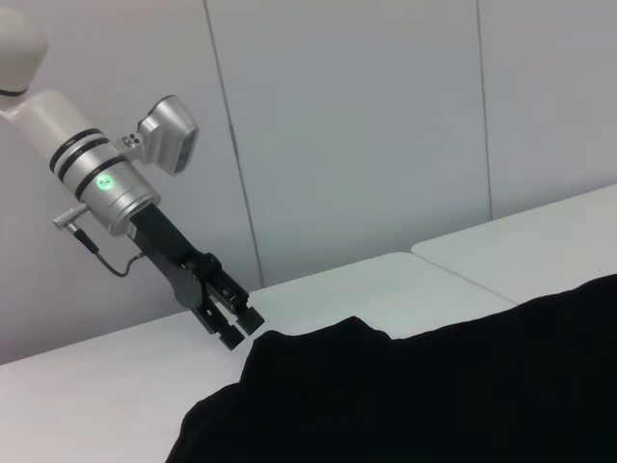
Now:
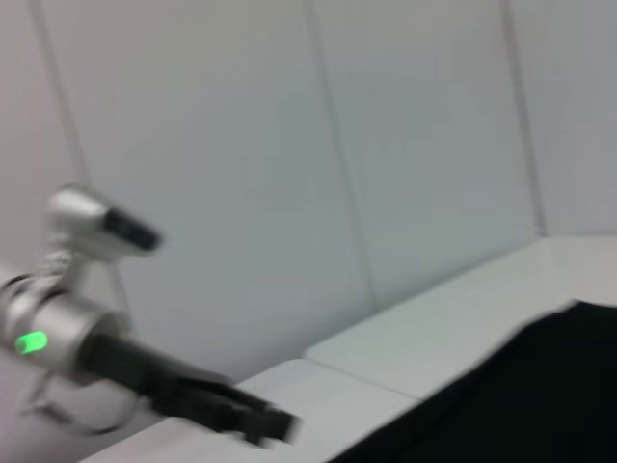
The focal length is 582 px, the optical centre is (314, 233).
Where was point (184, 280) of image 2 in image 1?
[298, 156]
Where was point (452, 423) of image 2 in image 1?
[565, 340]
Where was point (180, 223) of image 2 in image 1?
[301, 97]
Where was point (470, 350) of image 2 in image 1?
[593, 271]
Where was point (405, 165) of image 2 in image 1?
[552, 61]
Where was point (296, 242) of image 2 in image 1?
[416, 133]
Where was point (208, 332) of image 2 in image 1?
[315, 212]
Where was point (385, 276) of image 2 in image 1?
[504, 181]
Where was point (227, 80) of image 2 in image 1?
out of view
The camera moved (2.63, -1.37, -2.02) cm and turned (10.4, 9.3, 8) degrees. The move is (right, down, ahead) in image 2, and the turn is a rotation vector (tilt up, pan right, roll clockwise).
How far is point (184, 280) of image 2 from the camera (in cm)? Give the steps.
In image 1: (298, 156)
Lens distortion: small
Without the rotation = (298, 156) rotated by (-10.4, -9.3, -8) degrees = (199, 271)
Parallax in x = 199 - 184 = 15 px
Pixels from centre = 199 - 314 = -115 px
Depth = (focal length * move right - pixels from centre * move ahead) / parallax = (582 * 2.63 - (-115) * (-2.02)) / 15 = (1530.66 - 232.3) / 15 = 1298.36 / 15 = 86.6 cm
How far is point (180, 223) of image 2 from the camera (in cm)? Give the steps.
In image 1: (301, 97)
Lens distortion: small
Without the rotation = (301, 97) rotated by (-10.4, -9.3, -8) degrees = (195, 213)
Parallax in x = 195 - 180 = 15 px
Pixels from centre = 195 - 314 = -119 px
Depth = (focal length * move right - pixels from centre * move ahead) / parallax = (582 * 2.63 - (-119) * (-2.02)) / 15 = (1530.66 - 240.38) / 15 = 1290.28 / 15 = 86.0 cm
